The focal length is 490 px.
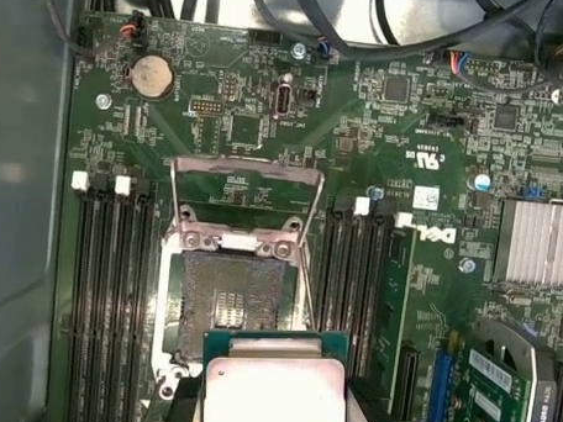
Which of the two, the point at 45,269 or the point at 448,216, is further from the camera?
the point at 448,216

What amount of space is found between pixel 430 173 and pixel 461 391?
0.109m

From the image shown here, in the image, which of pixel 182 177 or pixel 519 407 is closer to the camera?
pixel 519 407

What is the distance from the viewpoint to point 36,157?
0.692 feet

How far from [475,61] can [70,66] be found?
0.205m

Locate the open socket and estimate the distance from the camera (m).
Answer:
[230,295], 0.250 m

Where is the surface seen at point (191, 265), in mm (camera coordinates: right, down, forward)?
(-46, 28, 246)

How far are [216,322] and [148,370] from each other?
0.045m

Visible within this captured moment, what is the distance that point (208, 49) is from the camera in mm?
244

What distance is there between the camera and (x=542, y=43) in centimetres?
26.1

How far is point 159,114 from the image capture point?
24.3 centimetres

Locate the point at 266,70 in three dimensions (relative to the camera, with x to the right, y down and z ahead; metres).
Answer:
(-0.008, -0.071, 0.247)

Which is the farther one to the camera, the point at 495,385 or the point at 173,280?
the point at 173,280

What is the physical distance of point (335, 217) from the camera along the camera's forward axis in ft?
0.810

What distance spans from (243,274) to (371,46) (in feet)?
0.441

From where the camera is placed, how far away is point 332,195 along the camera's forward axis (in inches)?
10.05

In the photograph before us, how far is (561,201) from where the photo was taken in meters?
0.261

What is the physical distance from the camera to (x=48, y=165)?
0.739 feet

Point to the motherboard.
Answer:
(433, 142)
